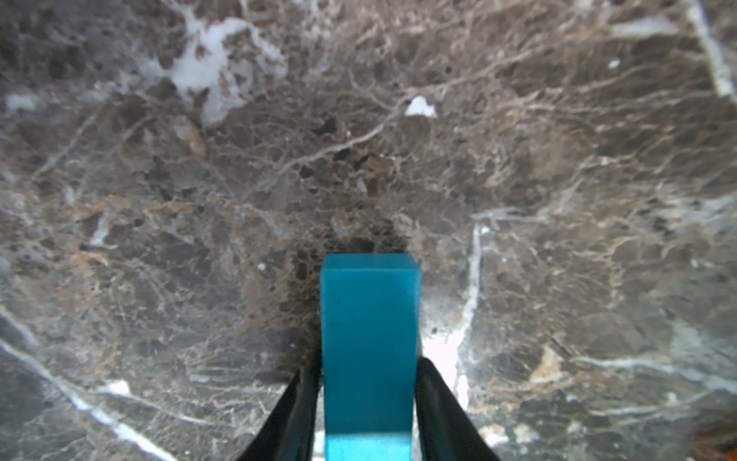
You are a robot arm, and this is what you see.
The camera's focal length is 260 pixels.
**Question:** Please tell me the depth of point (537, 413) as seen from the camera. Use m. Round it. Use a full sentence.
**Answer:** Relative to the camera, point (537, 413) sits at a depth of 0.10 m.

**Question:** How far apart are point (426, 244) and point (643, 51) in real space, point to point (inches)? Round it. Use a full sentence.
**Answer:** Measured in 3D, the distance from point (426, 244) to point (643, 51) is 3 in.

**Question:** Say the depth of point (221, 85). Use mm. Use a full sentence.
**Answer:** Along the camera's viewing axis, point (221, 85) is 77 mm out.

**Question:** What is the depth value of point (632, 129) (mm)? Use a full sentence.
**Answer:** Along the camera's viewing axis, point (632, 129) is 82 mm out.

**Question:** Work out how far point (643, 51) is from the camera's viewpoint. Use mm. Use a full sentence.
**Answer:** From the lens, point (643, 51) is about 77 mm away.

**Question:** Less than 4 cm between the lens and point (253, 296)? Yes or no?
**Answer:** no

